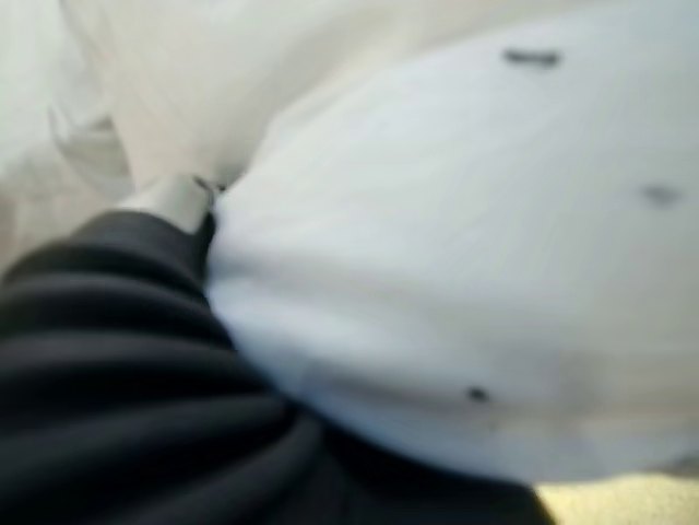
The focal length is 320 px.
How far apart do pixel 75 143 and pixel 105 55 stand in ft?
0.169

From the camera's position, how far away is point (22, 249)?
0.209 m

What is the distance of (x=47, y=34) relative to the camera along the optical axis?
176 millimetres

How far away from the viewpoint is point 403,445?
61mm

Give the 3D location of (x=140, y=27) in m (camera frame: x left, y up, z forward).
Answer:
(0.093, 0.123, 0.167)

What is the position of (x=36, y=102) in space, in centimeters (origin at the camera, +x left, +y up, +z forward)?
(16.0, 9.2, 18.1)

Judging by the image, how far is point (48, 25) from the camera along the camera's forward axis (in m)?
0.176

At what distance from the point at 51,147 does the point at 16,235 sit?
0.064m

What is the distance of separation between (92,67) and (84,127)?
32mm

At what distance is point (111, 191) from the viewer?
20.3cm

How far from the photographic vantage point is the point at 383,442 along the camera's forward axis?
0.202ft

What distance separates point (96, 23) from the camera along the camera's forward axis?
17.2 cm

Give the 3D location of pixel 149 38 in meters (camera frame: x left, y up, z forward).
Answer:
(0.088, 0.117, 0.167)

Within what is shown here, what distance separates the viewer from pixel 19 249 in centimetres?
20.8

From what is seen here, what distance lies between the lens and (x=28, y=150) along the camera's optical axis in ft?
0.604
